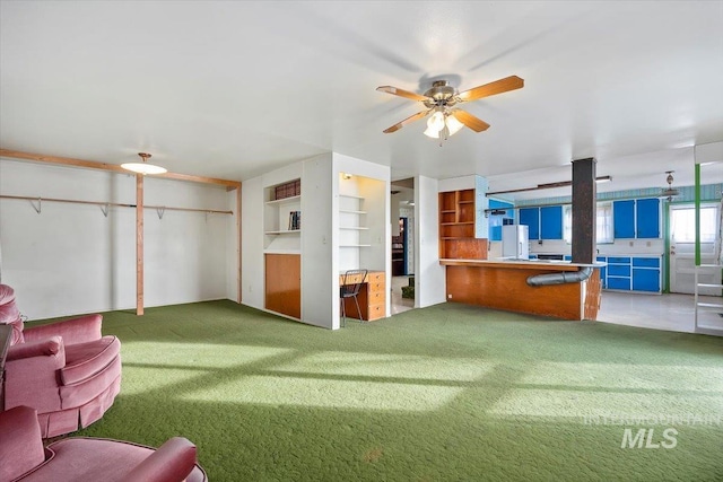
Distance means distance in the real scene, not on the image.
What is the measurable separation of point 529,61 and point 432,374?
8.76ft

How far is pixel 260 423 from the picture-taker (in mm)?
2271

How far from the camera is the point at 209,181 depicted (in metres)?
6.49

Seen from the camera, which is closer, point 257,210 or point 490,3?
point 490,3

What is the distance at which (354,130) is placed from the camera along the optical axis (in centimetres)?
389

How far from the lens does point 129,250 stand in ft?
20.3

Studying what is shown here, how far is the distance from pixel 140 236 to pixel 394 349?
472 cm

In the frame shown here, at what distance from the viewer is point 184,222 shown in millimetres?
6867

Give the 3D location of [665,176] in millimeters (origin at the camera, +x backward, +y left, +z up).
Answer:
(-6922, -6270, 1326)

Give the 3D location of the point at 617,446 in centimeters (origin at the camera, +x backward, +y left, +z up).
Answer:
(-201, -153, -123)

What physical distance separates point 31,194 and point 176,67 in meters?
4.75

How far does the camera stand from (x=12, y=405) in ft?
6.56

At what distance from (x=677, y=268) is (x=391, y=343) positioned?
8.26 metres

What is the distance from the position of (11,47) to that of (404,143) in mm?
3657

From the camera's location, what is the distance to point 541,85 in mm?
2781

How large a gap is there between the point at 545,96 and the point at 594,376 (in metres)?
2.56

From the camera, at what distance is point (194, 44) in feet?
7.20

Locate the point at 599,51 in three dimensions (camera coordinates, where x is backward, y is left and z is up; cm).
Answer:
(-229, -162, 129)

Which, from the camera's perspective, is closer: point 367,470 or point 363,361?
point 367,470

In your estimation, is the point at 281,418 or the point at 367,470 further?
the point at 281,418

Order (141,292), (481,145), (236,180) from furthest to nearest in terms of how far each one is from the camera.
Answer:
1. (236,180)
2. (141,292)
3. (481,145)

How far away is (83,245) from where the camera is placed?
5.71 m

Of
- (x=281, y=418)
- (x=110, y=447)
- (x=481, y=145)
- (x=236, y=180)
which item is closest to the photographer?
(x=110, y=447)
